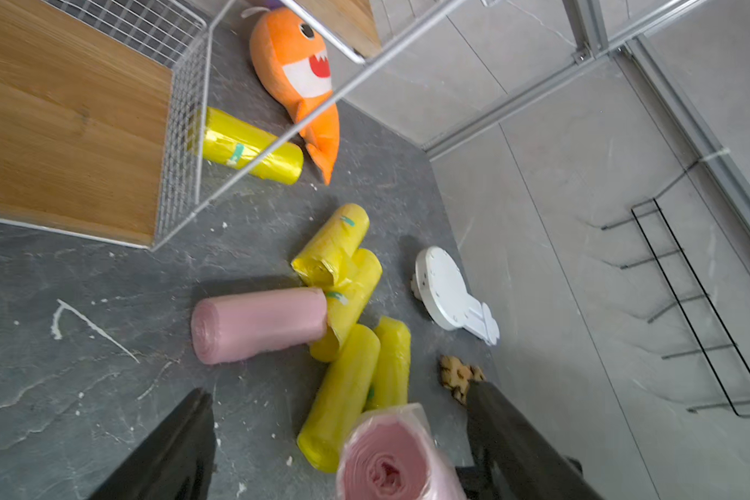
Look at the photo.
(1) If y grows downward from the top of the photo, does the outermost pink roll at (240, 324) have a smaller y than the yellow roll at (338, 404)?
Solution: Yes.
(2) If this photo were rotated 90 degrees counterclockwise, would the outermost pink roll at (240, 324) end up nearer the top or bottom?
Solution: Bottom.
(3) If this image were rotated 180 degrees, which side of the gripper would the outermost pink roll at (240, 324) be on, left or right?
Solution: Right.
